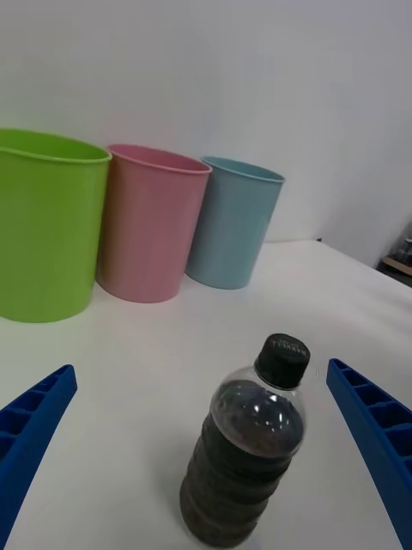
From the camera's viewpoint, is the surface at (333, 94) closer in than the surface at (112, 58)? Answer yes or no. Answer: no
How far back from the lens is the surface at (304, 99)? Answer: 75.9 centimetres
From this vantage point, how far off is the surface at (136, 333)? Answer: 48.6 centimetres
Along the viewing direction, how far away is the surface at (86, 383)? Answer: 38.4 centimetres
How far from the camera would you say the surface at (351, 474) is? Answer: 35.6 centimetres
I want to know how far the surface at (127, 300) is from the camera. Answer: 55.3 centimetres
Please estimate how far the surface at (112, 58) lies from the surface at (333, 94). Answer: 55.9 centimetres
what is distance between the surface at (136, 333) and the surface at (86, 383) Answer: 11.6 centimetres
